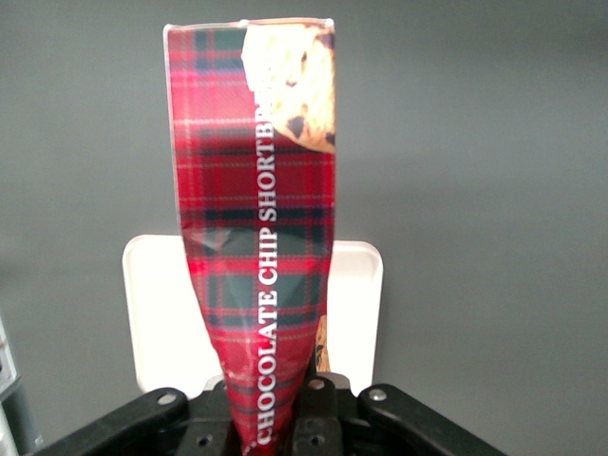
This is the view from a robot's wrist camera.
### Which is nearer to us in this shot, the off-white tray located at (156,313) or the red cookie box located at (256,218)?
the red cookie box

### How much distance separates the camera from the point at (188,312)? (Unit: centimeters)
55.8 cm

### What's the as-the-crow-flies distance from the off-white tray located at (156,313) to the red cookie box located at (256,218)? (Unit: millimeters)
533 mm

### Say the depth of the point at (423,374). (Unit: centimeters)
57.3 cm

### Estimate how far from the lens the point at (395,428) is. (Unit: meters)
0.095 m

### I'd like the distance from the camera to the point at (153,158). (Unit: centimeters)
49.6 cm

